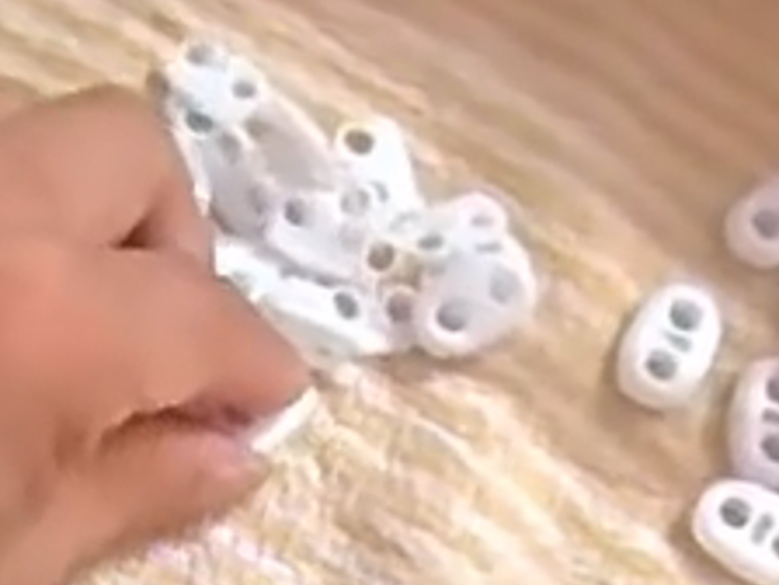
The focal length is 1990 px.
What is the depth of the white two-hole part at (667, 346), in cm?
34.4
